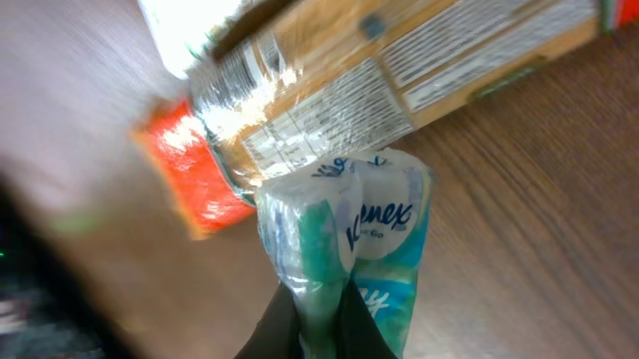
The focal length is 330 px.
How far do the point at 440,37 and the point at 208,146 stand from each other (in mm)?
130

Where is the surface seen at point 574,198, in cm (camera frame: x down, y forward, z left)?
(1.0, 16.0, -12.9)

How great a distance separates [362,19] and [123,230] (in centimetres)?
25.4

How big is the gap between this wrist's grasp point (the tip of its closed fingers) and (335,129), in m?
0.09

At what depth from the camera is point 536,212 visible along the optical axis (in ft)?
0.55

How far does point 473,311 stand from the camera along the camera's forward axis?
19.0 centimetres

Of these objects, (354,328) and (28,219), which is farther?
(28,219)

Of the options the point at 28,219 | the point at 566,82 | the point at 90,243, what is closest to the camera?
the point at 566,82

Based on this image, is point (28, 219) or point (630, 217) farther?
point (28, 219)

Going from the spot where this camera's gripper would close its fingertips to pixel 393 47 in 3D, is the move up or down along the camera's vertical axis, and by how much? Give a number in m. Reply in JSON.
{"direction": "up", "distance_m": 0.092}

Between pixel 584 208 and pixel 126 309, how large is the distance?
35.5 centimetres

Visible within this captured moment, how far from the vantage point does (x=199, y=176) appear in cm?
19.1

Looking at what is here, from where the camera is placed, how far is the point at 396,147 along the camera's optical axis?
182 mm

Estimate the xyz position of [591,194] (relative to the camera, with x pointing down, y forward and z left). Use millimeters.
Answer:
(8, 158, -135)

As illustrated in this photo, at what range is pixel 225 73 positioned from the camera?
0.17 m

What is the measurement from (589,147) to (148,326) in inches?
13.78

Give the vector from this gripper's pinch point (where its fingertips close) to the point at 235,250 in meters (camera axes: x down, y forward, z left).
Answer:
(0.019, 0.144, 0.060)

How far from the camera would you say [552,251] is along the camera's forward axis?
169 mm

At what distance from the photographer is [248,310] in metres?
0.25

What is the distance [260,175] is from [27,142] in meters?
0.26

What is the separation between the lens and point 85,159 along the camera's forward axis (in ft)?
0.89

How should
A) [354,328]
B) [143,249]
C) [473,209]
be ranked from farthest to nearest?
[143,249] > [473,209] > [354,328]

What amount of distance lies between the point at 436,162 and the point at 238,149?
10.9cm

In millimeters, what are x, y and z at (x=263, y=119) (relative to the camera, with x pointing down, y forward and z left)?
(-30, 167, 28)

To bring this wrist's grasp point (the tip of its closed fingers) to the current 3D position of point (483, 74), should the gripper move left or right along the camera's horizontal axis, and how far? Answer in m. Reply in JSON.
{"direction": "right", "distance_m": 0.072}

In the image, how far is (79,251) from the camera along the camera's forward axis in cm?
30.1

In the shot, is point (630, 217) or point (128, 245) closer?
point (630, 217)
